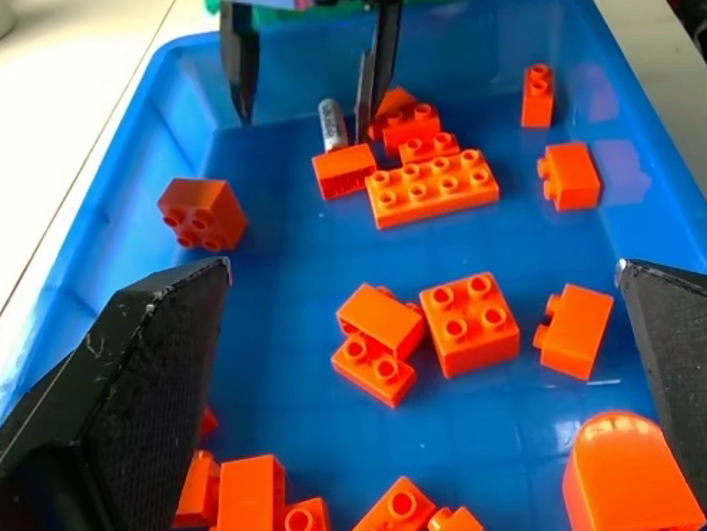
Find the distance between the long orange brick located at (417, 192) and the camera. (Unit: cm) Just the number.
27.0
What's the end-to-end length of the long orange brick located at (417, 192), in cm? Just the number.
5.8
